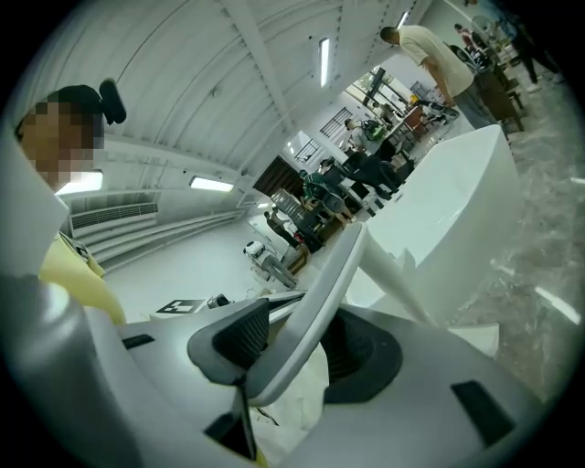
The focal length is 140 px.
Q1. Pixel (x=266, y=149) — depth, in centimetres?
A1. The camera is 329.1 cm from pixel (x=266, y=149).

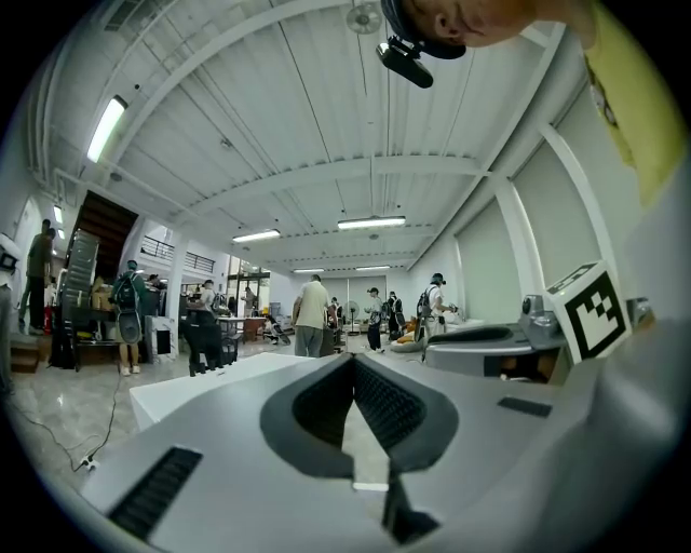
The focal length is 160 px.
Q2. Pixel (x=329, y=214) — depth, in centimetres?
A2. The camera is 301.2 cm from pixel (x=329, y=214).

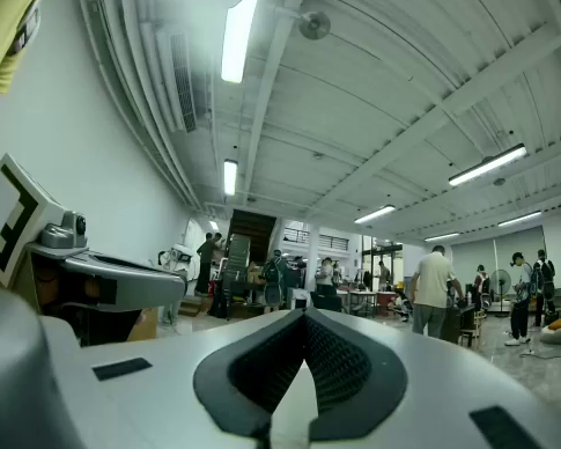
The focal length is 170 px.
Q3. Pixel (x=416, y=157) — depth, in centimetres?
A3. The camera is 198.0 cm from pixel (x=416, y=157).

